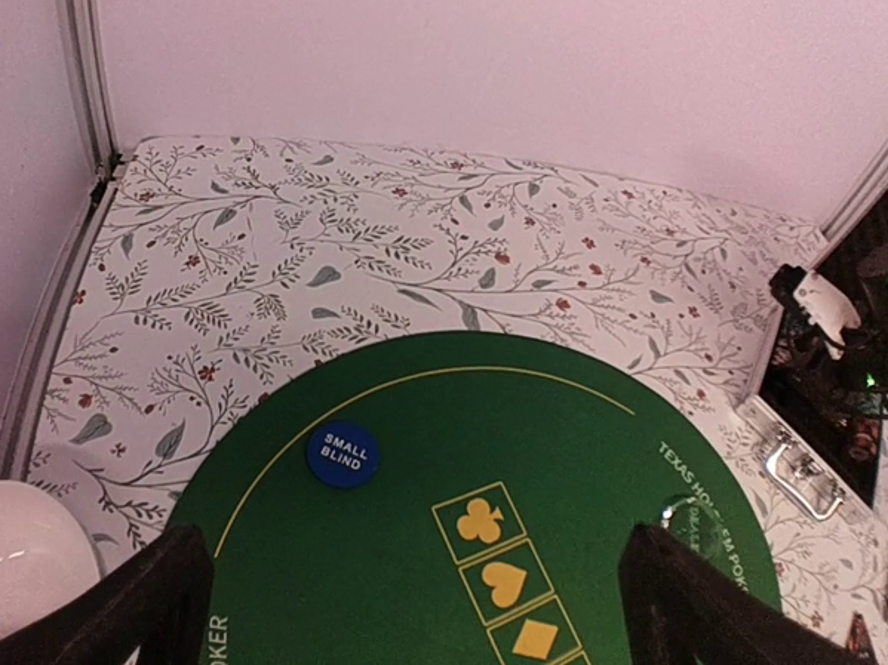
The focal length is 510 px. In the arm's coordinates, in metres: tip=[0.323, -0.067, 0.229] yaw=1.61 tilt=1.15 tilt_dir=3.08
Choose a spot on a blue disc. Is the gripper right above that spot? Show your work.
Blue disc: at (344, 456)
Where the gripper would land: (339, 619)
Error right in the picture: about -0.004 m
Error up in the picture: about 0.108 m
Picture right, in the arm's axes = (cos(yaw), sin(yaw)) = (cos(1.61), sin(1.61)) = (-0.039, 0.999)
Picture up, in the arm's axes = (-sin(yaw), cos(yaw)) = (-0.999, -0.039)
Move = error right * picture right + error up * picture up = -0.004 * (-0.039, 0.999) + 0.108 * (-0.999, -0.039) = (-0.108, -0.008) m
Goal = tip + move = (0.323, -0.067) + (-0.108, -0.008) = (0.215, -0.075) m
Length of the move = sqrt((-0.108)^2 + (-0.008)^2) = 0.108 m
Lined up (within 0.02 m)? 0.108 >= 0.02, so no
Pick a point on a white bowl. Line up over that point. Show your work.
White bowl: at (18, 554)
Where the gripper would land: (339, 619)
Error right in the picture: about -0.198 m
Error up in the picture: about -0.001 m
Picture right, in the arm's axes = (cos(yaw), sin(yaw)) = (cos(1.61), sin(1.61)) = (-0.039, 0.999)
Picture up, in the arm's axes = (-sin(yaw), cos(yaw)) = (-0.999, -0.039)
Move = error right * picture right + error up * picture up = -0.198 * (-0.039, 0.999) + (-0.001) * (-0.999, -0.039) = (0.009, -0.198) m
Goal = tip + move = (0.323, -0.067) + (0.009, -0.198) = (0.332, -0.265) m
Length of the move = sqrt(0.009^2 + (-0.198)^2) = 0.198 m
Already lined up (within 0.02 m)? 0.198 >= 0.02, so no
